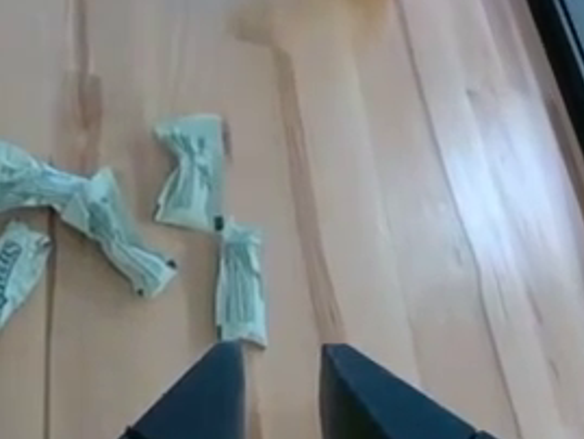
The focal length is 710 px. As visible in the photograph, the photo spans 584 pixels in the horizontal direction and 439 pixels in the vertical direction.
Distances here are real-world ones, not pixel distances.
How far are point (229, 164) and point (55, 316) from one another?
0.388ft

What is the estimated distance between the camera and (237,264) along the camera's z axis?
0.995ft

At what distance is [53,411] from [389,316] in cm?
16.8

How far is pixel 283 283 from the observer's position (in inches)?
12.69

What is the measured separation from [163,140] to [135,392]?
120 mm

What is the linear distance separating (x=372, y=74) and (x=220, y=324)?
20.6cm

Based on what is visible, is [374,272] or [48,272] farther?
[374,272]

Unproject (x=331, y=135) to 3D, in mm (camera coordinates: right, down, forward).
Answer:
(20, -44, 387)

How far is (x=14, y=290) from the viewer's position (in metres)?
0.247

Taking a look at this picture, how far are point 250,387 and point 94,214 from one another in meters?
0.095

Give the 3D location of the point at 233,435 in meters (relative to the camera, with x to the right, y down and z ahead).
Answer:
(-0.006, 0.023, 0.075)

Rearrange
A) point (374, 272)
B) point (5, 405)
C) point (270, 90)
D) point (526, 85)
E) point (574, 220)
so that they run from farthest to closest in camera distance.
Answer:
point (526, 85) → point (574, 220) → point (270, 90) → point (374, 272) → point (5, 405)

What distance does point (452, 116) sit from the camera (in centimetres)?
45.1

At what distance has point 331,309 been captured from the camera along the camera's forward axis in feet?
1.081

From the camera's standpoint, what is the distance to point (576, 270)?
0.438 m

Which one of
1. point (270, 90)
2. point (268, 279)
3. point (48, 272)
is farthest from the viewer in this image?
point (270, 90)

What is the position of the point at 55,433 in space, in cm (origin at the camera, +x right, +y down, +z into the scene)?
(-8.4, 7.5, 23.9)

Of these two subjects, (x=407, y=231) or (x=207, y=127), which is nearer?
(x=207, y=127)

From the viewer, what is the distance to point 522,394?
0.365 m

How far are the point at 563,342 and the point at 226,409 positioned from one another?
0.360m

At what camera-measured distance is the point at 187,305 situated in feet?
0.957

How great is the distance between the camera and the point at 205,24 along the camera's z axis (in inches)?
14.93

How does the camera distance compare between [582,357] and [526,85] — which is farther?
[526,85]
